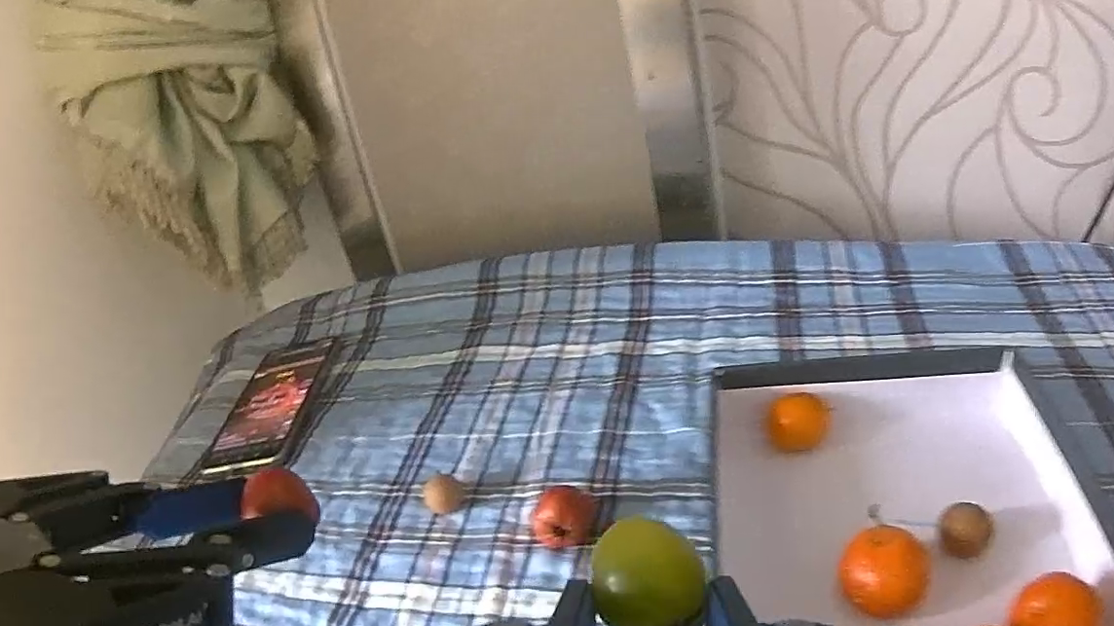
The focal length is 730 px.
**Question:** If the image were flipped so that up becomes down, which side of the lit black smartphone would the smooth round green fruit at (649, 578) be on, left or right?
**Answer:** Right.

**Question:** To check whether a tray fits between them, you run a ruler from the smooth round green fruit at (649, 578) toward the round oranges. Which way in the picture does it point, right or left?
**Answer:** Right.

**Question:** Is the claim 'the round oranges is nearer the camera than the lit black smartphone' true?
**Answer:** Yes.

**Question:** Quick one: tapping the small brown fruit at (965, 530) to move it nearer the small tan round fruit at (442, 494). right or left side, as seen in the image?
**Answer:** Right.

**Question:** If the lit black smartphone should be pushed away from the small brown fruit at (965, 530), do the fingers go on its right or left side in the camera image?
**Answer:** Right.

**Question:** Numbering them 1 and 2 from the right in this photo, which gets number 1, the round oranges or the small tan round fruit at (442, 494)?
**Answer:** The round oranges.

